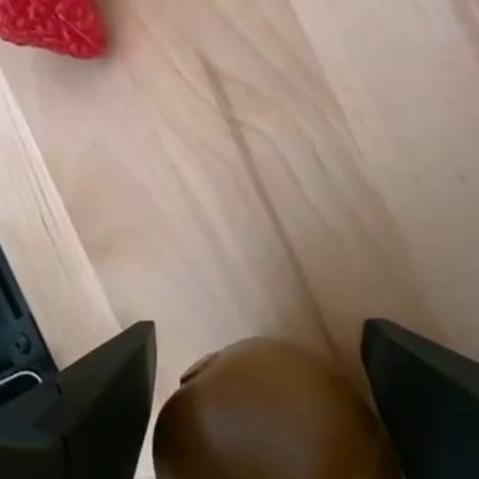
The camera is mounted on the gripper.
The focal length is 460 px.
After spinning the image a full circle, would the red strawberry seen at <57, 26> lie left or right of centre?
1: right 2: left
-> 2
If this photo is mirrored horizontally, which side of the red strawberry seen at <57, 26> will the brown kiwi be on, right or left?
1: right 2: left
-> 2
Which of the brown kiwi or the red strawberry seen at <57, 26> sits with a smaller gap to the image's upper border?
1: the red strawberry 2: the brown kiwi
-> 1
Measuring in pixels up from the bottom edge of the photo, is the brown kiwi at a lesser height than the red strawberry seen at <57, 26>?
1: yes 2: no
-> 1
